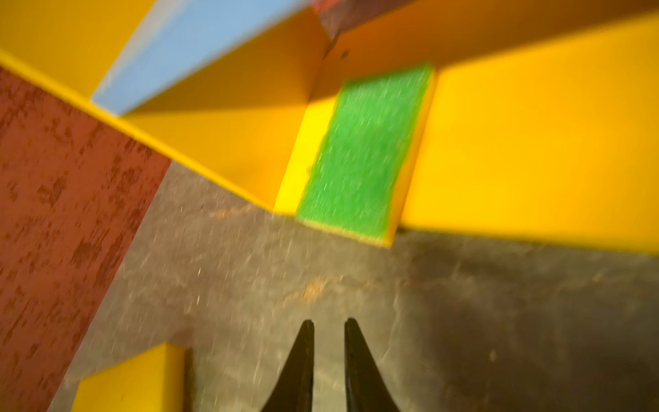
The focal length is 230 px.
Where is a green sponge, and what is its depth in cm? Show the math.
Pixel: (351, 187)
Endpoints: (342, 233), (386, 74)
Apparent size = √((386 - 342)² + (233 - 74)²) = 165 px
True size ≈ 11.0 cm
Depth = focal length × true size / apparent size = 230 × 11.0 / 165 = 15.3 cm
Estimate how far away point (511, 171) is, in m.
0.118
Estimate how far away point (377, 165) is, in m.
0.142
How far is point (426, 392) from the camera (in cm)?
11.4
